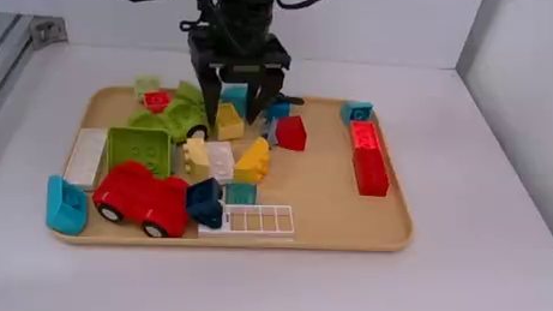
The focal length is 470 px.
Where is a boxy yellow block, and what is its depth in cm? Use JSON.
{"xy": [252, 167], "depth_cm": 51.4}
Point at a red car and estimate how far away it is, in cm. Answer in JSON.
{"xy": [130, 193], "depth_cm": 45.8}
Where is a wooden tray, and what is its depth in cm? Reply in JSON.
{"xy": [335, 219], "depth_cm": 51.8}
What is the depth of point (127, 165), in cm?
48.1
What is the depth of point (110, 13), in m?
0.683
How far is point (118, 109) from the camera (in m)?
0.608
